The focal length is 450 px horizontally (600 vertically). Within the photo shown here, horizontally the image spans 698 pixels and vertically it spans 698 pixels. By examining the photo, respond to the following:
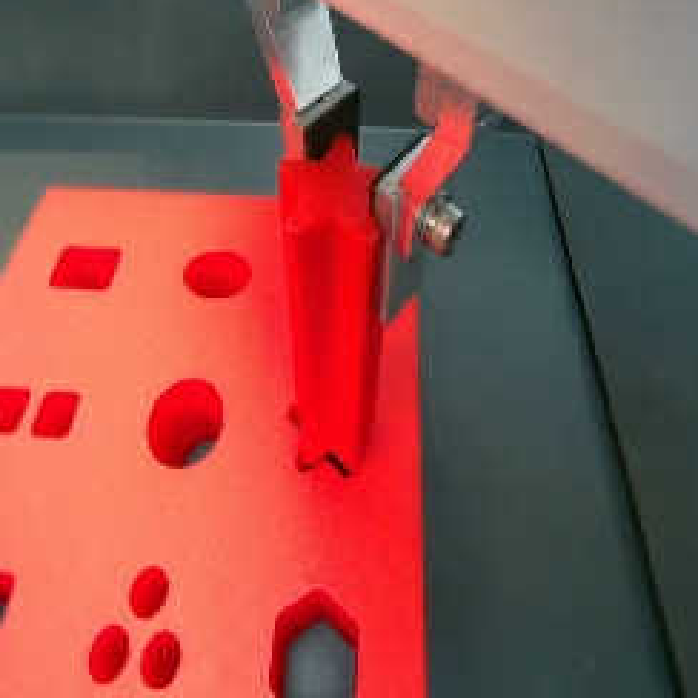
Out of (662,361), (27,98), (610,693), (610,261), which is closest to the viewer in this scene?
(610,693)

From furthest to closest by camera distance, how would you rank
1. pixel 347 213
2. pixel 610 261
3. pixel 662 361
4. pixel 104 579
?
pixel 610 261 → pixel 662 361 → pixel 104 579 → pixel 347 213

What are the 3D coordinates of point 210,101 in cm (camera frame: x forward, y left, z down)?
(38.4, 12.1, -16.1)

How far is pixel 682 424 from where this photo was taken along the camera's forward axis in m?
0.233

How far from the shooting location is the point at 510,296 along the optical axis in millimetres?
311

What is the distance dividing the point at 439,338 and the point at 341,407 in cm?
14.0

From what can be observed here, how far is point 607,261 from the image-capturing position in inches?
11.59

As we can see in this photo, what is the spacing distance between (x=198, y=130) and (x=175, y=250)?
16.9cm

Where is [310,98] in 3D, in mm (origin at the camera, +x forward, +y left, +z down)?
(130, 11, -55)

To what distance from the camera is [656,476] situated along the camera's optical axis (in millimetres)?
235

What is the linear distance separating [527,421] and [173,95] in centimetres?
34.5

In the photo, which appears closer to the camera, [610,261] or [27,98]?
[610,261]

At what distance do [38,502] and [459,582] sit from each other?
0.652ft

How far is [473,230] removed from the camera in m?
0.338

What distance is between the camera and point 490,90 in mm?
72

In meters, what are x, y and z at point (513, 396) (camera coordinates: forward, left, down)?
(0.276, -0.101, 0.022)

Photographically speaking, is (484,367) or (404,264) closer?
(404,264)

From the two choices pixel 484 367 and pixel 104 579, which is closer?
pixel 104 579

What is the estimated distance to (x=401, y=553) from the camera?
183 mm

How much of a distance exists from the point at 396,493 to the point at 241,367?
8.8 centimetres

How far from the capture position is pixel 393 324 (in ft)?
0.769

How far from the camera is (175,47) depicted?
36.0 centimetres

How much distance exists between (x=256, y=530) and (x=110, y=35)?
0.340 metres
